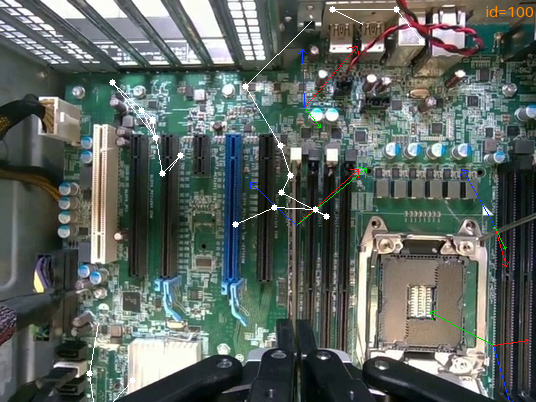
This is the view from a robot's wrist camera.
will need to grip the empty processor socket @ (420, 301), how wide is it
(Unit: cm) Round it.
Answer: 5
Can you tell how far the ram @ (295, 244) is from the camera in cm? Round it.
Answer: 20
